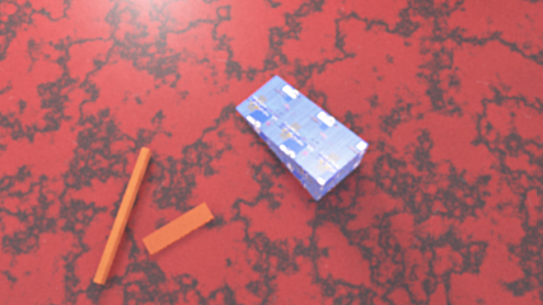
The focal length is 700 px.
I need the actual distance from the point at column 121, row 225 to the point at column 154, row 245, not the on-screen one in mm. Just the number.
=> 53
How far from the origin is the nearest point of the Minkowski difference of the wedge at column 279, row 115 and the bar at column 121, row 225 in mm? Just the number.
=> 137
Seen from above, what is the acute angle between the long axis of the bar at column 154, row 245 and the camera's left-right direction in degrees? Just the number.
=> 31
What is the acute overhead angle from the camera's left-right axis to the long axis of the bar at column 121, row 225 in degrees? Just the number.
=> 74
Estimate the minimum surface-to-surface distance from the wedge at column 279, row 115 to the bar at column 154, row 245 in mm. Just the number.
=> 121
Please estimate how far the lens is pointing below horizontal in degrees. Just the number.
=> 76
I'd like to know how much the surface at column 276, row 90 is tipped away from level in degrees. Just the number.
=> 33
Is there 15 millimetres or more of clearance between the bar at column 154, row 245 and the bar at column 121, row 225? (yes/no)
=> Yes
